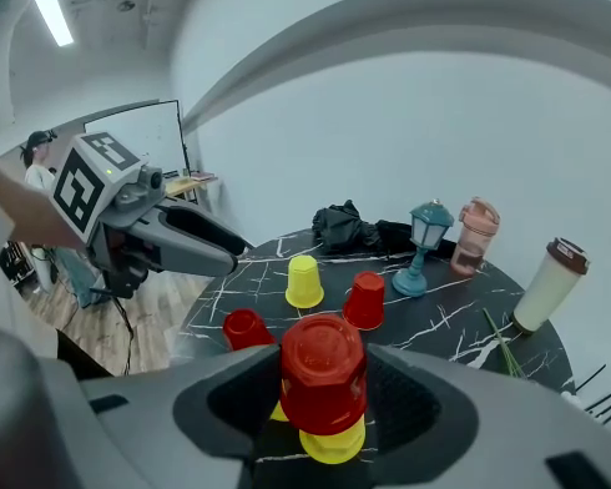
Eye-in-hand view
the lantern at (430, 243) distance from lens (millimetres): 286
the surface at (269, 203)-the surface at (388, 411) closer to camera: surface at (388, 411)
Euclidean distance the lantern at (430, 243) to the surface at (388, 411) (millimetres): 289
excess range of the surface at (478, 151) relative to the surface at (343, 376) (millimetres): 292
the surface at (242, 205) distance to camera (millimetres): 1732
distance the surface at (343, 376) to the surface at (269, 203) (millimetres): 1337
